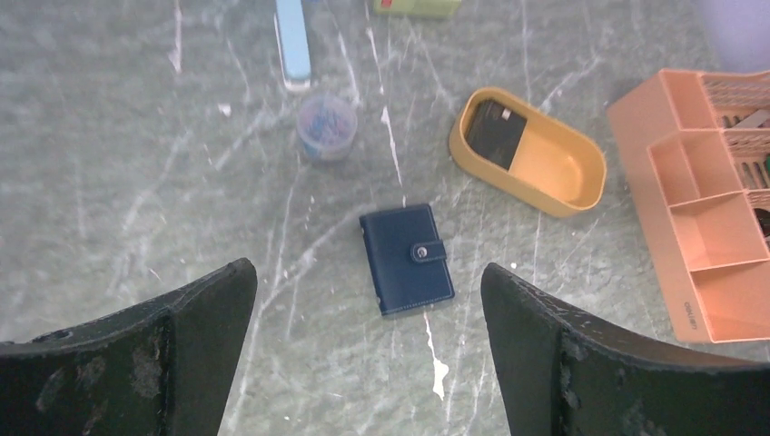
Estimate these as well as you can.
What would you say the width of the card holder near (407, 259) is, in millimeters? approximately 80 millimeters
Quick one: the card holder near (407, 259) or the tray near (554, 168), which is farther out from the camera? the tray
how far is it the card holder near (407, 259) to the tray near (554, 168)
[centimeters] approximately 24.0 centimeters
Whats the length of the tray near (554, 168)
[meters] approximately 0.192 meters
